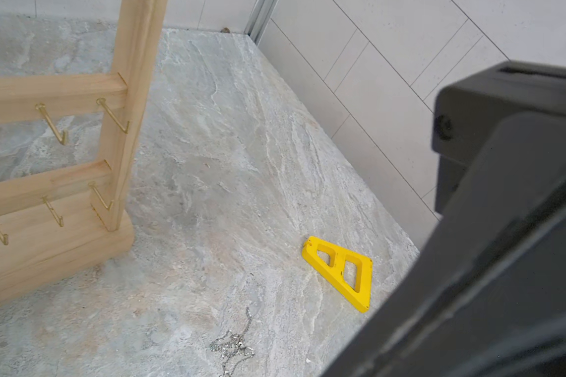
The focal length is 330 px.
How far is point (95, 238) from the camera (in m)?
0.35
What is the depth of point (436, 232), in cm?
7.0
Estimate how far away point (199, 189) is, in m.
0.47
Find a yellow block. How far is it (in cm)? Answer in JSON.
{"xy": [358, 294], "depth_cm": 49.4}
